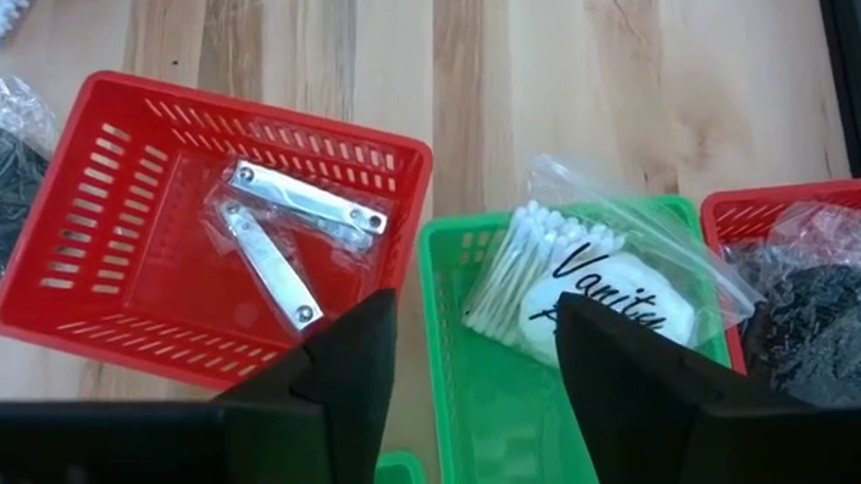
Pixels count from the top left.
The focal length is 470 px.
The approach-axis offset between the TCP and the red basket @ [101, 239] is 0.103 meters.
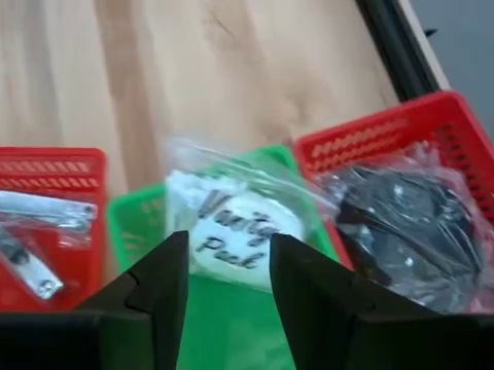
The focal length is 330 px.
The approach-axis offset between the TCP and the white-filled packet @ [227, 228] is 0.065 meters.
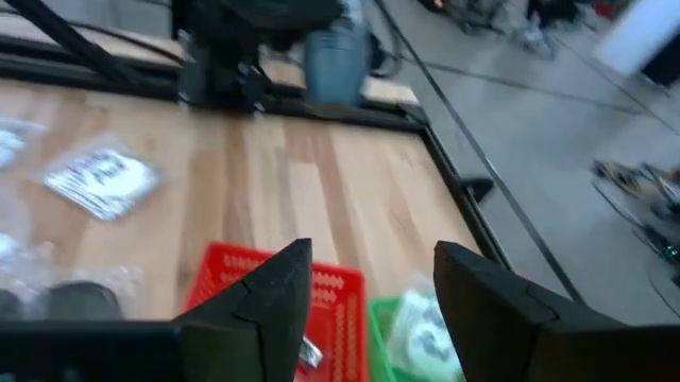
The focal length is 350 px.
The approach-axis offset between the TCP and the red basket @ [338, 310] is 0.195 meters.
